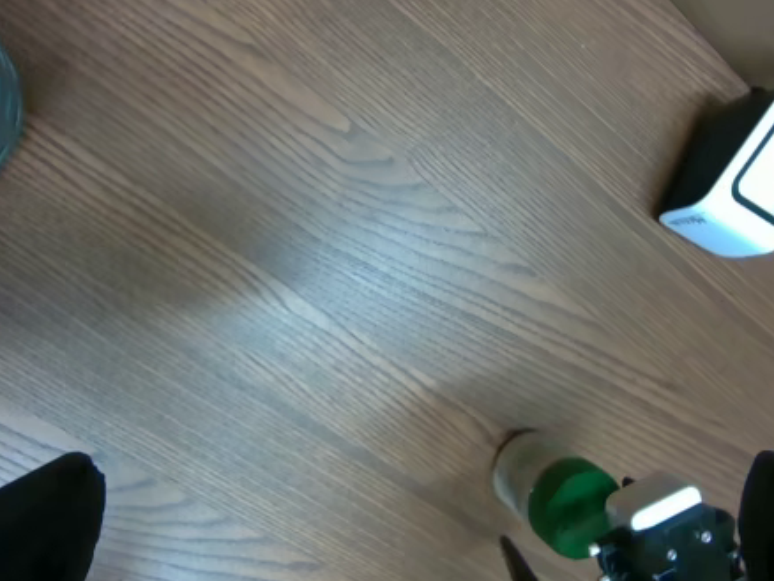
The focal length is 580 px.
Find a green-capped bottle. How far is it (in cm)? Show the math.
Position in the image: (555, 488)
Edges: (529, 523), (578, 458)
Size in pixels = √((578 − 529)² + (523 − 458)²) = 81 px
Actual size ≈ 5.7 cm
Depth = focal length × actual size / size in pixels = 580 × 5.7 / 81 = 40.8 cm
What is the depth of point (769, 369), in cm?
55.1
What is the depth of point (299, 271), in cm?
41.4
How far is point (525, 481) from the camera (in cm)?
42.6
